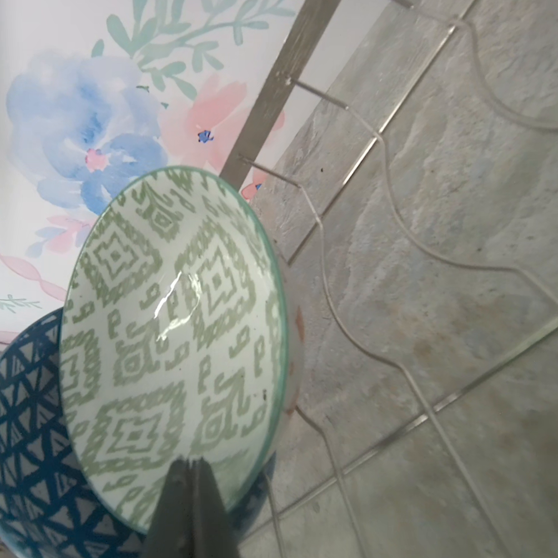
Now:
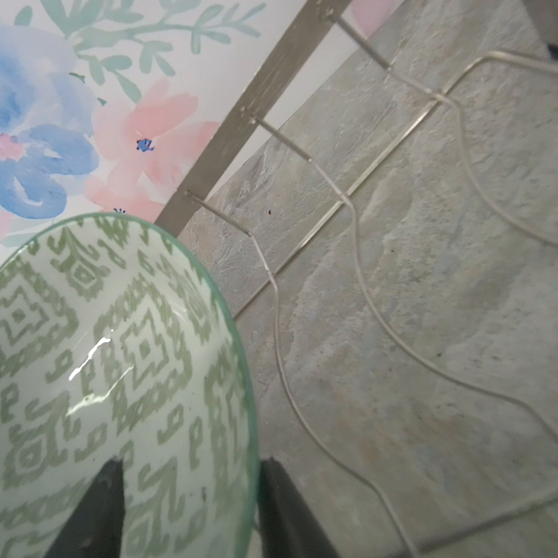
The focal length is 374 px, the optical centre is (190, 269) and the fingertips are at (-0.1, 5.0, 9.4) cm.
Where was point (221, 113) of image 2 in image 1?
[260, 83]
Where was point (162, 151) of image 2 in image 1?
[221, 139]
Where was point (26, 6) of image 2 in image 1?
[99, 40]
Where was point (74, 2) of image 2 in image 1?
[135, 27]
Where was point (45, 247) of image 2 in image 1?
[130, 199]
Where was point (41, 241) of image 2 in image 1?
[127, 194]
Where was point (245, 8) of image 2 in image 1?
out of view
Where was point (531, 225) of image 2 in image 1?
[554, 112]
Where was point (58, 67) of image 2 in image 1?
[127, 83]
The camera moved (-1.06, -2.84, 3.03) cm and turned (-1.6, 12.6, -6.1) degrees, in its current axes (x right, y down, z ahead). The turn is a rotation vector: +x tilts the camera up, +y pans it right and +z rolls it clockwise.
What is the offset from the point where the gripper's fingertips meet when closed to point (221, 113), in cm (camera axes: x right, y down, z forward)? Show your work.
Match in image 1: (260, 83)
Lens distortion: small, but non-square pixels can throw off triangulation
Depth by eye ≈ 25.6 cm
Right of the camera ≈ 2.2 cm
Down from the camera ≈ -10.0 cm
Offset = (right, down, depth) - fingertips = (2.2, -10.0, 25.6) - (-0.1, 5.0, 9.4) = (2.3, -15.0, 16.2) cm
If I closed now, would that point be between the fingertips? no
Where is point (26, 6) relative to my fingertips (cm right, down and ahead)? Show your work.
Match in image 1: (99, 40)
Lens distortion: small, but non-square pixels can throw off triangulation
Depth by eye ≈ 20.8 cm
Right of the camera ≈ -9.0 cm
Down from the camera ≈ -13.7 cm
Offset = (right, down, depth) - fingertips = (-9.0, -13.7, 20.8) - (-0.1, 5.0, 9.4) = (-8.9, -18.7, 11.4) cm
If I closed now, would that point be between the fingertips? no
